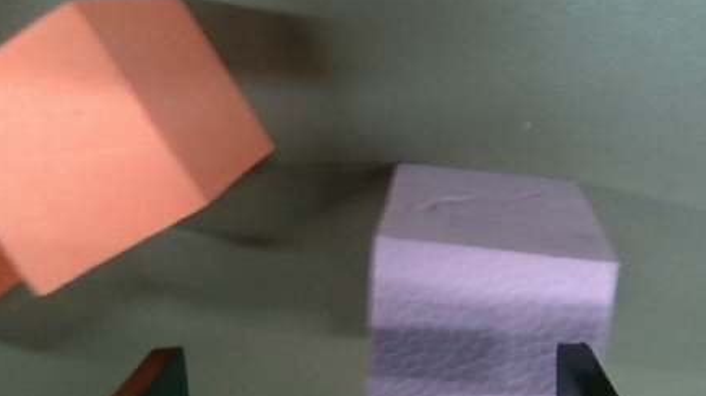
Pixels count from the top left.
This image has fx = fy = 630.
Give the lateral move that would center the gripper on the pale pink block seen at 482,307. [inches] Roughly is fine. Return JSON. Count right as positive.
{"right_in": 1}
